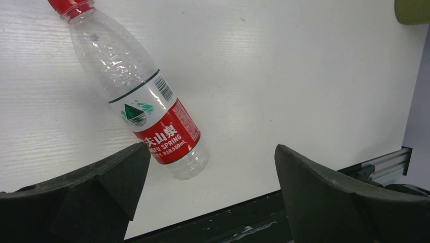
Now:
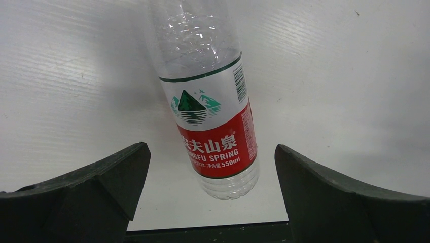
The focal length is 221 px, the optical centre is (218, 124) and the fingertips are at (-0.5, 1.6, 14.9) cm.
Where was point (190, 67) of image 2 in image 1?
[123, 88]
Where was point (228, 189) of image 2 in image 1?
[187, 167]
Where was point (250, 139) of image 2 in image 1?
[188, 125]
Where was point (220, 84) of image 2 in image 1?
[147, 92]
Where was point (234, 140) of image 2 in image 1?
[174, 129]
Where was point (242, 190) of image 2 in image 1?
[198, 165]
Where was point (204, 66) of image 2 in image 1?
[131, 84]
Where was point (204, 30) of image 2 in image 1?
[125, 62]
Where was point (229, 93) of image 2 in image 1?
[156, 97]
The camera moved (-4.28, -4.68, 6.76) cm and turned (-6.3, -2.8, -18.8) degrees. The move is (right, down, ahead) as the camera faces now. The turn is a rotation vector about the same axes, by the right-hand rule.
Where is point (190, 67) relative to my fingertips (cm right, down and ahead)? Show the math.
Match in image 1: (123, 88)
Lens distortion: small
Without the rotation = (123, 88) rotated by (6.3, 2.8, 18.8) degrees = (153, 36)
Shift in x = 153 - 190 = -37 px
Pixels from centre = 153 - 218 = -65 px
Depth = (focal length × move right - pixels from centre × move ahead) / shift = (221 × (-4.28) - (-65) × 6.76) / (-37) = (-945.88 - (-439.4)) / (-37) = -506.48 / (-37) = 13.7 cm
Right of the camera = (x - centre x) × depth / focal length = (190 - 218) × 13.7 / 221 = -1.7 cm
Down from the camera = (y - centre y) × depth / focal length = (67 - 124) × 13.7 / 221 = -3.5 cm
From the fingertips = (right, down, depth) - fingertips = (-1.7, -3.5, 13.7) - (-0.5, 1.6, 14.9) = (-1.2, -5.1, -1.2) cm
Would closing now pinch that exact spot? no
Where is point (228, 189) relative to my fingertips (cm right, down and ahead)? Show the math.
Match in image 1: (187, 167)
Lens distortion: small
Without the rotation = (187, 167) rotated by (6.3, 2.8, 18.8) degrees = (190, 132)
Shift in y = 132 - 189 = -57 px
Pixels from centre = 132 - 124 = 8 px
Depth = (focal length × move down - pixels from centre × move ahead) / shift = (221 × (-4.68) - 8 × 6.76) / (-57) = (-1034.28 - 54.08) / (-57) = -1088.36 / (-57) = 19.1 cm
Right of the camera = (x - centre x) × depth / focal length = (228 - 218) × 19.1 / 221 = 0.9 cm
Down from the camera = (y - centre y) × depth / focal length = (189 - 124) × 19.1 / 221 = 5.6 cm
From the fingertips = (right, down, depth) - fingertips = (0.9, 5.6, 19.1) - (-0.5, 1.6, 14.9) = (1.4, 4.0, 4.2) cm
Would closing now pinch that exact spot? no
